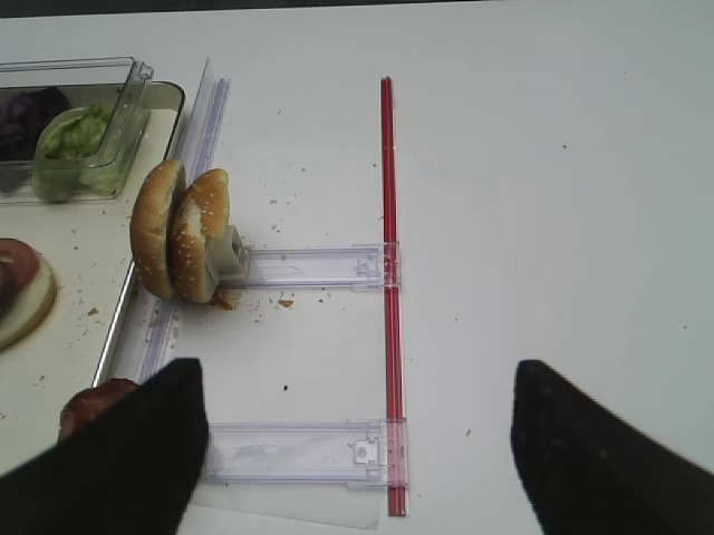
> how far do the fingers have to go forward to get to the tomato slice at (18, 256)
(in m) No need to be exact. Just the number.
0.27
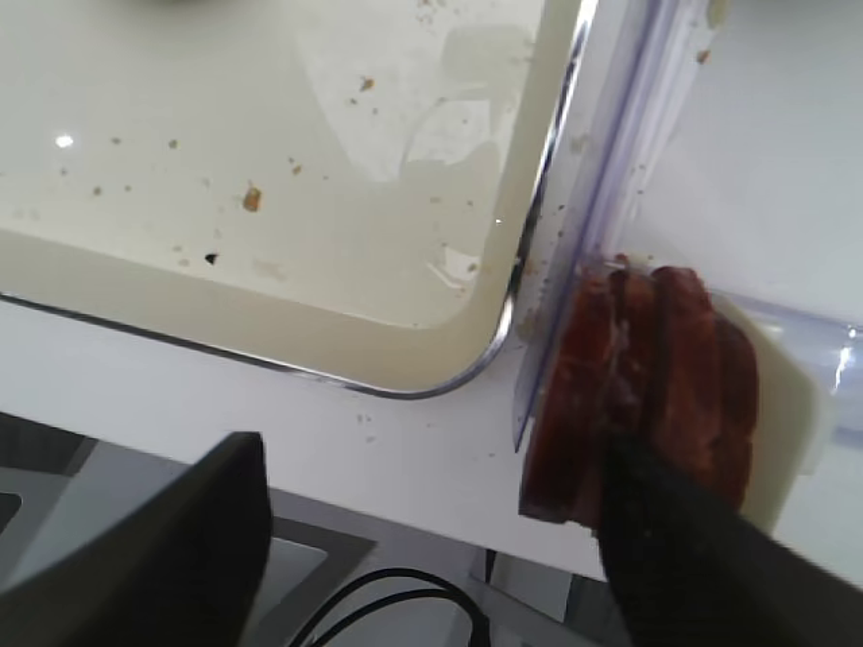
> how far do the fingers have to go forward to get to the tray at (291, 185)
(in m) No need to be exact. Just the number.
0.09
